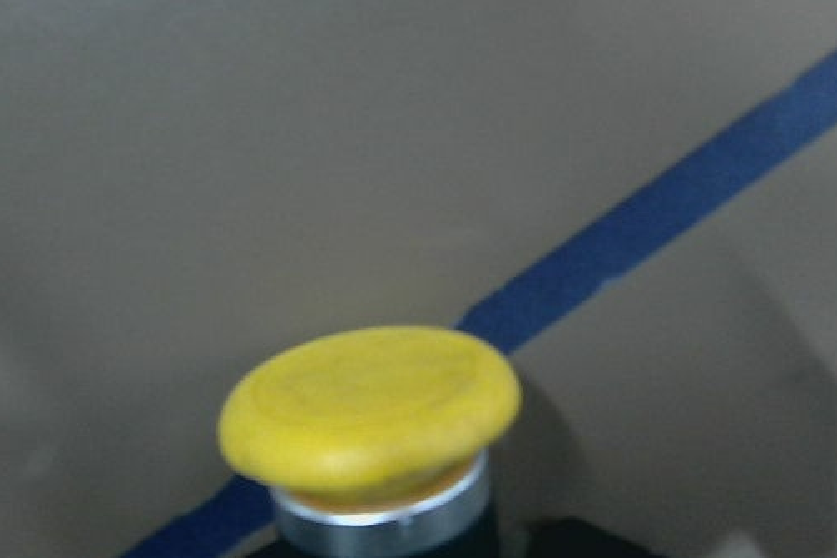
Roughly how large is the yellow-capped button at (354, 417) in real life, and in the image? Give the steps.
Actual size ≈ 4.4 cm
Edges: (222, 444), (517, 385)
Apparent size = sqrt((517 - 222)^2 + (444 - 385)^2) = 301 px
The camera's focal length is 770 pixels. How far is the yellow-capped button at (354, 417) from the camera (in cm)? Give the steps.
Distance from the camera = focal length * actual size / apparent size = 770 * 4.4 / 301 = 11.3 cm
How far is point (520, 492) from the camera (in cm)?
13.2
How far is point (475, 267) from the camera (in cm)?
12.6
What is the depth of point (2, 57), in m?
0.118
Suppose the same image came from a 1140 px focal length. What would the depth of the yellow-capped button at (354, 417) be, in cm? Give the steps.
Distance from the camera = focal length * actual size / apparent size = 1140 * 4.4 / 301 = 16.7 cm
